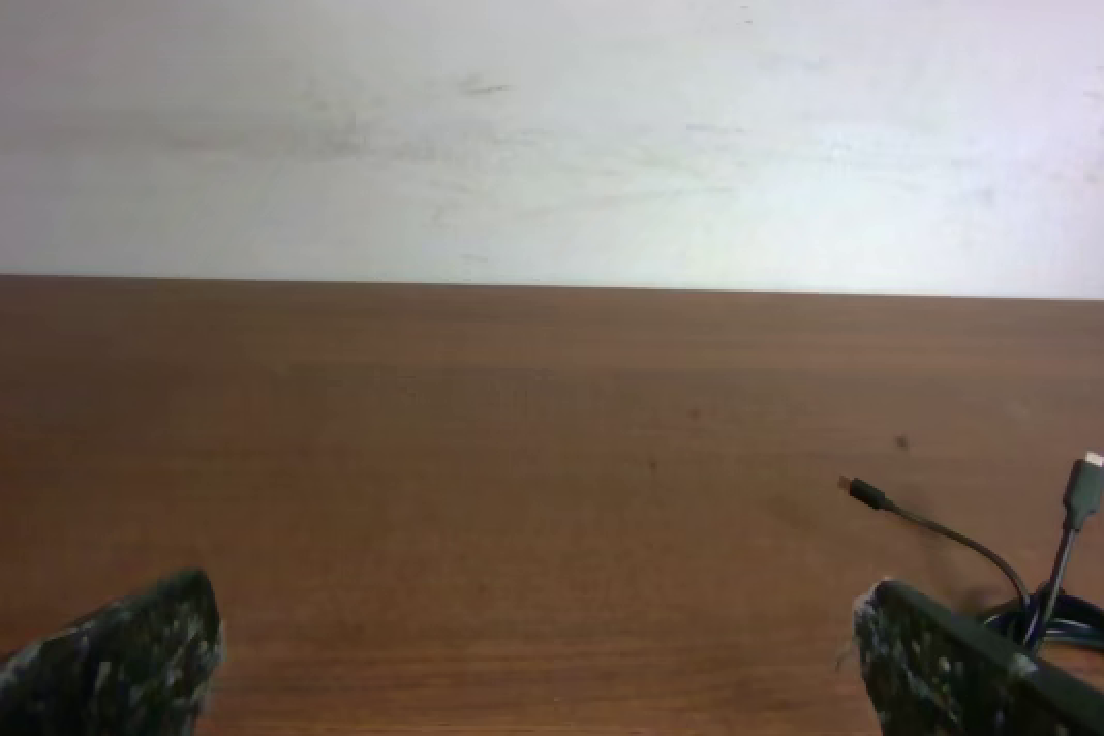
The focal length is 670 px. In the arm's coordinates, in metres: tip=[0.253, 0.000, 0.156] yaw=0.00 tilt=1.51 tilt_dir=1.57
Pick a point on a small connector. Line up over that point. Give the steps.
Small connector: pixel (1084, 488)
Where the gripper would land: below the image
Offset right in the image ≈ 0.241 m
Offset up in the image ≈ 0.170 m
Image right, in the arm's axes = (cos(yaw), sin(yaw)) = (cos(0.00), sin(0.00)) = (1.000, 0.000)
Image up, in the arm's axes = (-sin(yaw), cos(yaw)) = (0.000, 1.000)
Move = offset right × image right + offset up × image up = 0.241 × (1.000, 0.000) + 0.170 × (0.000, 1.000) = (0.241, 0.170) m
Goal = tip + move = (0.253, 0.000) + (0.241, 0.170) = (0.494, 0.170) m
Length of the move = √(0.241² + 0.170²) = 0.295 m
Lined up to begin with (within 0.02 m)? 0.295 ≥ 0.02, so no
